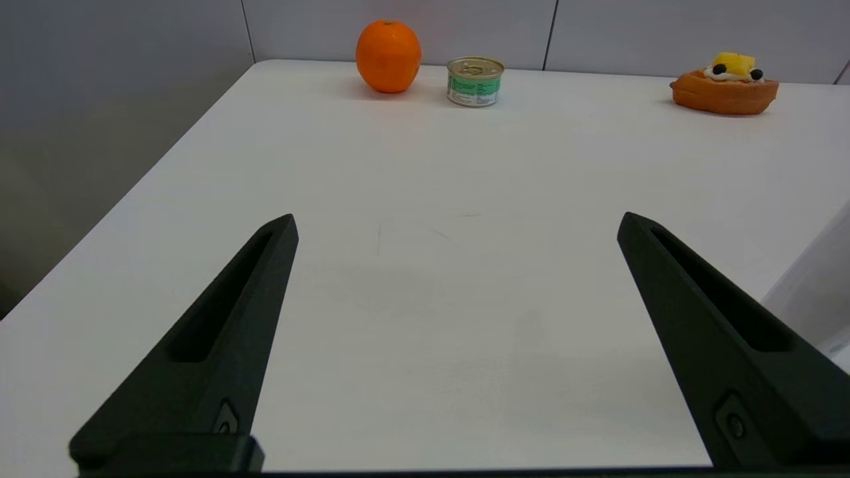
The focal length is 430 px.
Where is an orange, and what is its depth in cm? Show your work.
Position in the image: (388, 52)
Endpoints: (356, 48), (419, 64)
Span in pixels = sqrt((419 - 356)^2 + (64 - 48)^2) = 65 px
Real span ≈ 7.3 cm
Depth = focal length * real span / span in pixels = 430 * 7.3 / 65 = 48.3 cm
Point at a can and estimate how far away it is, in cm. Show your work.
Position in the image: (476, 72)
Endpoints: (447, 81), (500, 81)
Span in pixels = 500 - 447 = 53 px
Real span ≈ 5.9 cm
Depth = focal length * real span / span in pixels = 430 * 5.9 / 53 = 47.9 cm
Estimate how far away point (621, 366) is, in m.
0.231
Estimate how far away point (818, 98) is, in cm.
55.2
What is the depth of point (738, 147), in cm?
43.7
